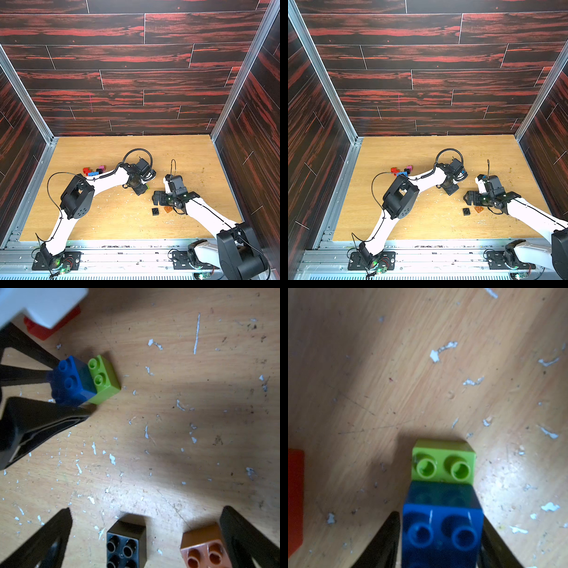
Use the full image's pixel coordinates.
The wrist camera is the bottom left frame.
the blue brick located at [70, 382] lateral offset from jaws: left 0.06 meters
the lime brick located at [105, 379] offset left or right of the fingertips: left 0.03 meters
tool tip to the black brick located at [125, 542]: 0.06 meters
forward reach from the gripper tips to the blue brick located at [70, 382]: 0.07 meters
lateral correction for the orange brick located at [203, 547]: right
